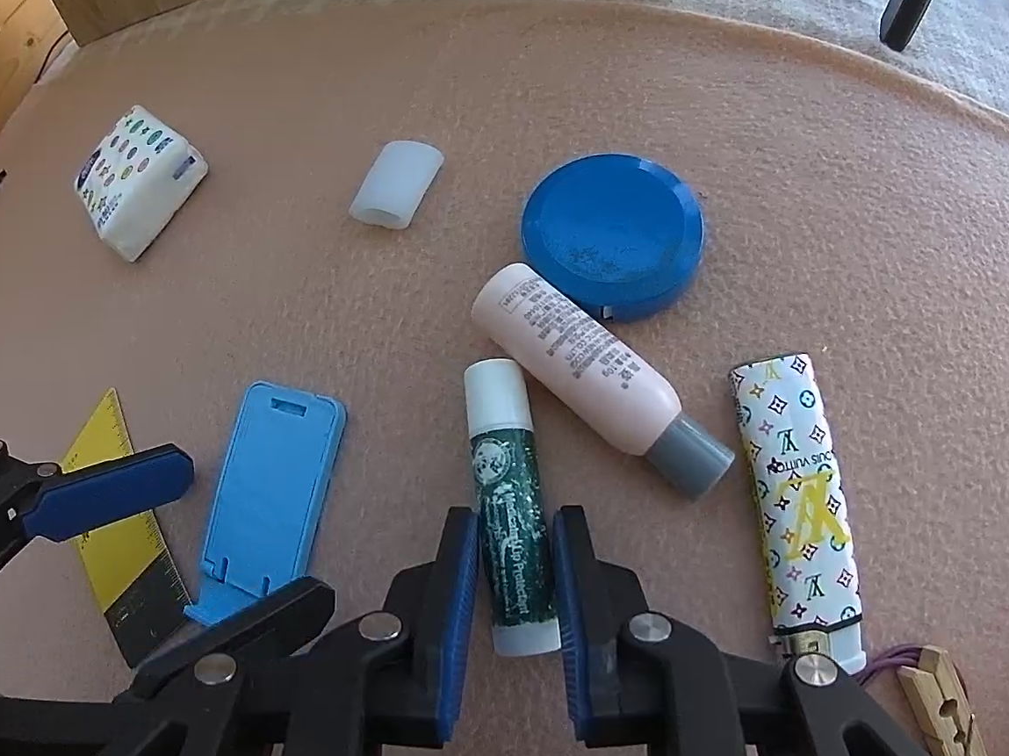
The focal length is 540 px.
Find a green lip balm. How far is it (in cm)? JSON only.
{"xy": [509, 513], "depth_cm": 11.8}
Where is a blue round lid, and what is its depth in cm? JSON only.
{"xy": [613, 236], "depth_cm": 13.7}
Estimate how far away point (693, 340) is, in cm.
13.8
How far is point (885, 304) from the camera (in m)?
0.130
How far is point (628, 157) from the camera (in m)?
0.143
